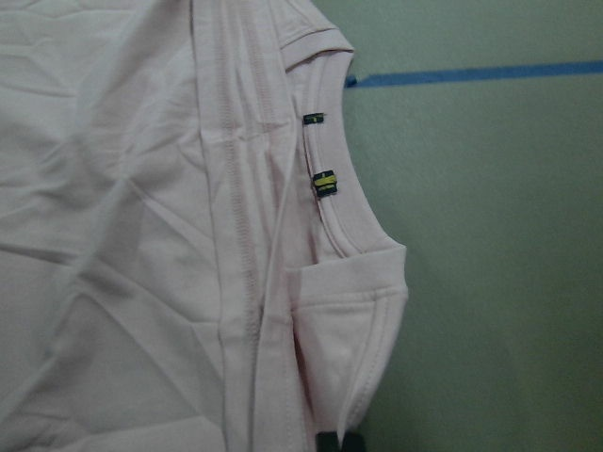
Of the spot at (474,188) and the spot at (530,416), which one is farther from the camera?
spot at (474,188)
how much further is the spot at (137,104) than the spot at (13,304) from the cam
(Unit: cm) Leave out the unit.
4.5
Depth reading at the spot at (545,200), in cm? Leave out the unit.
25.1
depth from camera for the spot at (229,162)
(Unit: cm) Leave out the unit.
24.8
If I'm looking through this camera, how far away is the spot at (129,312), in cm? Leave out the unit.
22.2
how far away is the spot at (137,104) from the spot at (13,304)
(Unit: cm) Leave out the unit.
13.2
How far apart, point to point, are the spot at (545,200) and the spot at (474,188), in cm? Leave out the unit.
4.1
